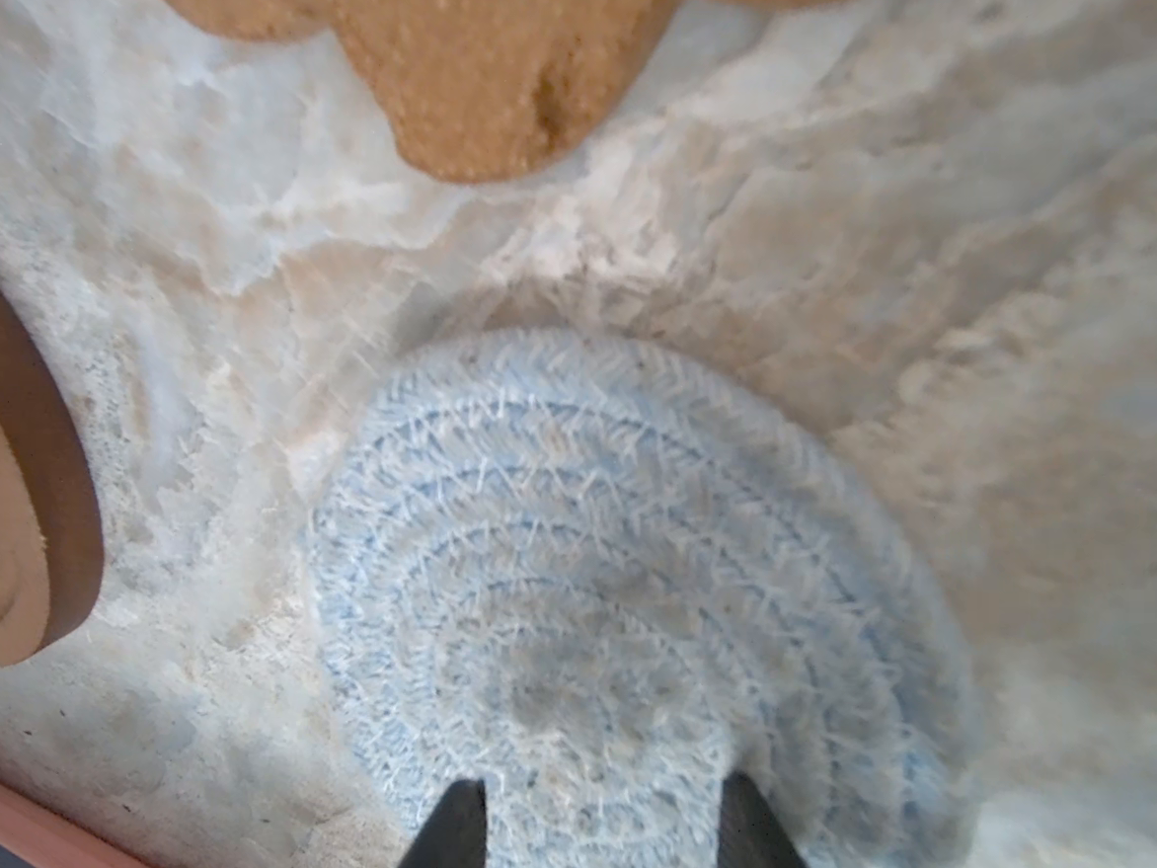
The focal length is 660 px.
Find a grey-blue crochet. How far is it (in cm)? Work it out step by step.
Location: (630, 601)
Edges: (330, 481), (964, 847)
Size in the image = √((964 - 330)² + (847 - 481)²) = 732 px
Real size ≈ 10.0 cm
Depth = focal length · real size / size in the image = 660 · 10.0 / 732 = 9.0 cm
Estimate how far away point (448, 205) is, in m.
0.083
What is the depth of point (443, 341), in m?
0.090
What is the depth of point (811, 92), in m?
0.065
